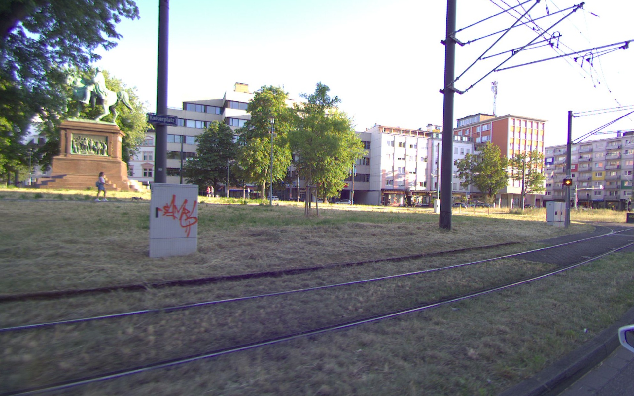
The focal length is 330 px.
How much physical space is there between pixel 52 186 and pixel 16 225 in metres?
22.2

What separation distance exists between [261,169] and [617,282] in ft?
140

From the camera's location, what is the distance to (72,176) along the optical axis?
26733 millimetres

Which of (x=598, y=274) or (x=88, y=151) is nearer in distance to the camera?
(x=598, y=274)

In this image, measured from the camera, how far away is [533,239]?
1181 centimetres

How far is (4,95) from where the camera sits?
908 cm

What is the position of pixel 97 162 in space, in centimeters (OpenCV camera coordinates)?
(-1921, -313, 2815)

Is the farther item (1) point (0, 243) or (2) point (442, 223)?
(2) point (442, 223)

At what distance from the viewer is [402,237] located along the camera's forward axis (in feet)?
29.6

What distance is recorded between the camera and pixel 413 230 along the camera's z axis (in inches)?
402

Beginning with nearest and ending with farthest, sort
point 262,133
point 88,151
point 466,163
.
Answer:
point 88,151
point 262,133
point 466,163

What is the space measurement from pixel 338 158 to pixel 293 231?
154 ft

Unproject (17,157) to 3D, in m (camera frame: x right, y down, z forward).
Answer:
(-36.08, -4.90, 38.87)

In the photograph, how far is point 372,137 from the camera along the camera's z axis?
260 feet

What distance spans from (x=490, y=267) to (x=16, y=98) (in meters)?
13.0

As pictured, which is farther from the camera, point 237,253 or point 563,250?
point 563,250

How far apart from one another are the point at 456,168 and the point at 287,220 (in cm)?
7478

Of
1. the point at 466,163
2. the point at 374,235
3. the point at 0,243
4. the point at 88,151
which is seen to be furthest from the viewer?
the point at 466,163

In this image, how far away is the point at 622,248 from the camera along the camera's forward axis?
32.9 ft

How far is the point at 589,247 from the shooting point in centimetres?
1038

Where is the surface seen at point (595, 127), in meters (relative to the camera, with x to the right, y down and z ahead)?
(17.47, -4.45, 20.56)

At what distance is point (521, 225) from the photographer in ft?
48.9

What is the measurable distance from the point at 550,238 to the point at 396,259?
899 centimetres
